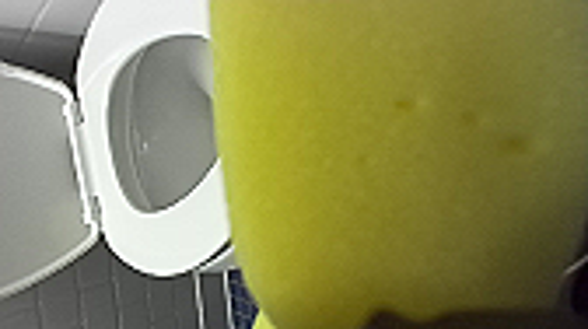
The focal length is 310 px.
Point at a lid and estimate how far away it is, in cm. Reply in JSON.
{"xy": [47, 225], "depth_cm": 48.4}
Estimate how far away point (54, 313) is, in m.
0.708
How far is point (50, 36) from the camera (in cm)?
59.6
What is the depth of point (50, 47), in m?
0.628
